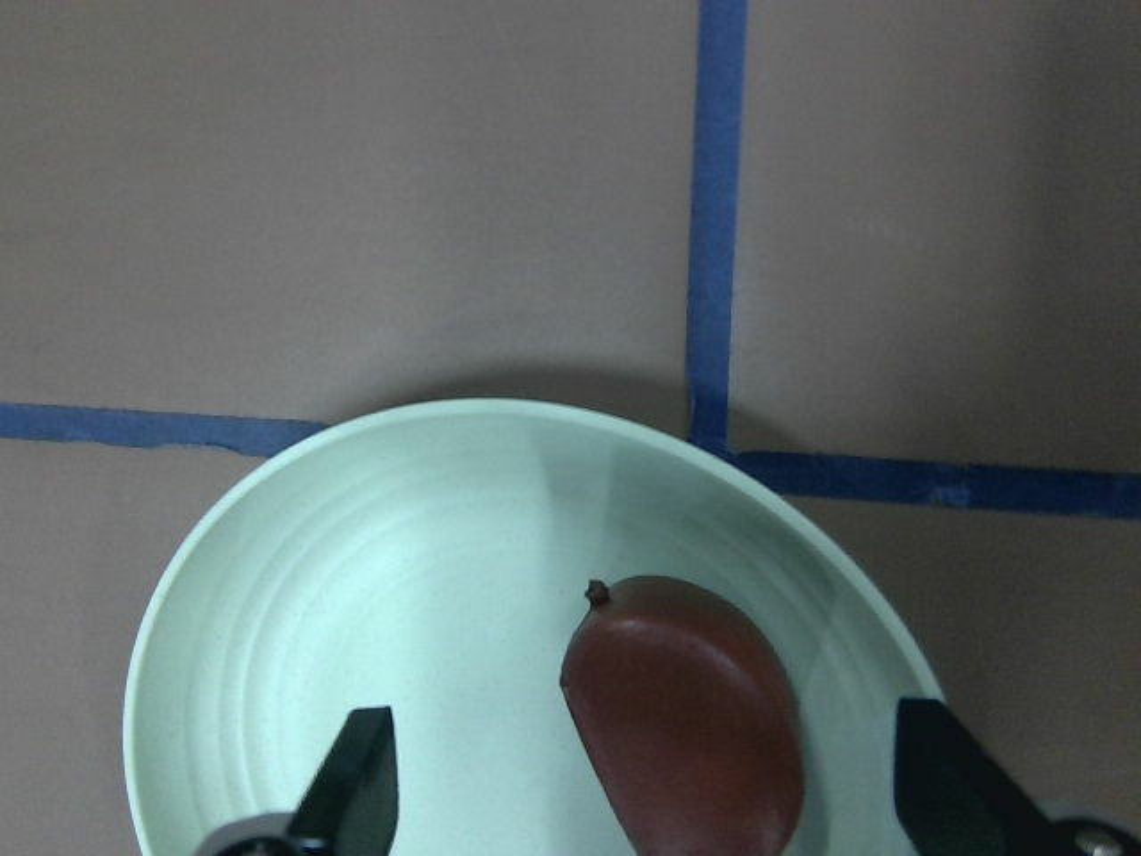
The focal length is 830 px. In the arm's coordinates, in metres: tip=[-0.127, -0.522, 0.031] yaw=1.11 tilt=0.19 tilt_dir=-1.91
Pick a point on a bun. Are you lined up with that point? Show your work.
Bun: at (689, 716)
Going straight down, the gripper lands at: (640, 722)
Offset right in the image ≈ 0.009 m
Offset up in the image ≈ 0.001 m
Image right, in the arm's axes = (cos(yaw), sin(yaw)) = (cos(1.11), sin(1.11)) = (0.445, 0.896)
Image up, in the arm's axes = (-sin(yaw), cos(yaw)) = (-0.896, 0.445)
Move = offset right × image right + offset up × image up = 0.009 × (0.445, 0.896) + 0.001 × (-0.896, 0.445) = (0.003, 0.009) m
Goal = tip + move = (-0.127, -0.522) + (0.003, 0.009) = (-0.124, -0.513) m
Length of the move = √(0.003² + 0.009²) = 0.009 m
Lined up (within 0.02 m)? 0.009 < 0.02, so yes
